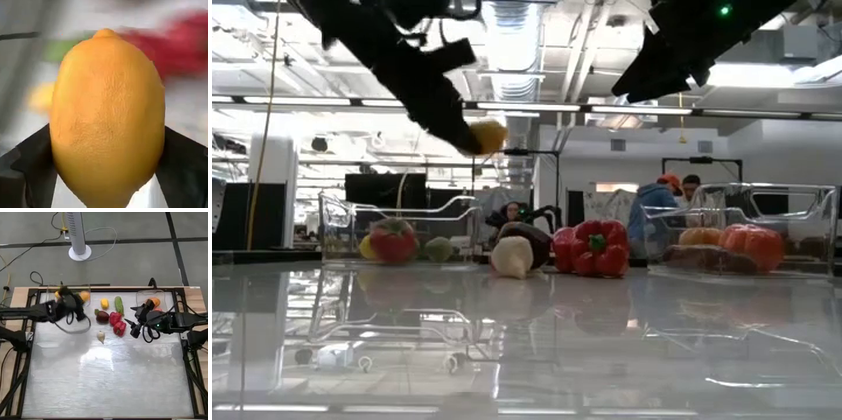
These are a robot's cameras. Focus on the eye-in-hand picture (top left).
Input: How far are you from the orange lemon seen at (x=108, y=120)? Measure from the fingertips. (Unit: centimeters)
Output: 3.8 centimeters
